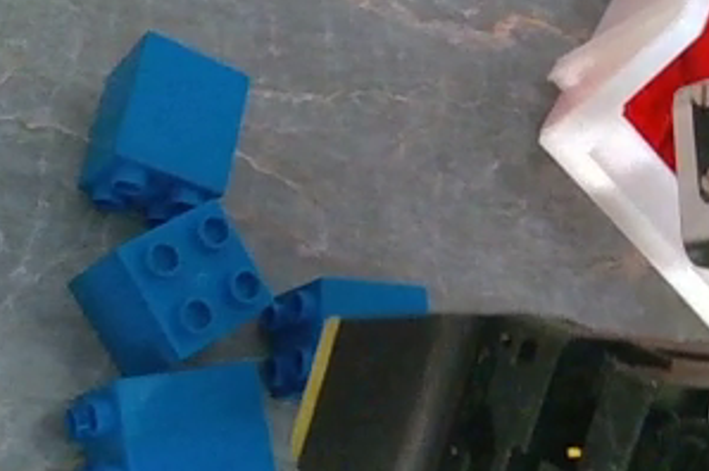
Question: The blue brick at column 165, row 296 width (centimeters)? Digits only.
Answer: 3.2

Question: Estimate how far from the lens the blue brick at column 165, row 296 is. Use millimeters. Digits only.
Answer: 230

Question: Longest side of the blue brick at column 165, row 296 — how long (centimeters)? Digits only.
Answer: 4.5

